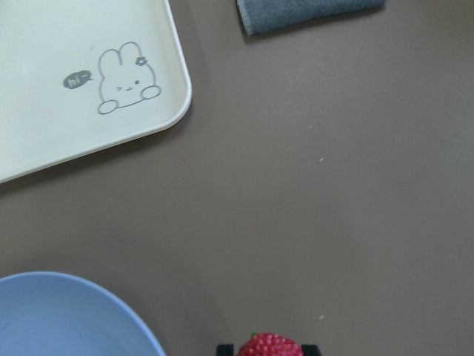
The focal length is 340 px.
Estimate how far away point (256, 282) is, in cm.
25.6
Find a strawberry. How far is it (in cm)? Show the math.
Pixel: (267, 344)
Opposite edges: (245, 344), (297, 344)
Size in pixels = 297 − 245 = 52 px
Physical size ≈ 2.2 cm
Depth = focal length × physical size ÷ size in pixels = 340 × 2.2 ÷ 52 = 14.4 cm
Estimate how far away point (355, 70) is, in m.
0.281
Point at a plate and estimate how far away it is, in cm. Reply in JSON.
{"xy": [96, 76], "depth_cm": 31.8}
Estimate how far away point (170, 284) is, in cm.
26.6
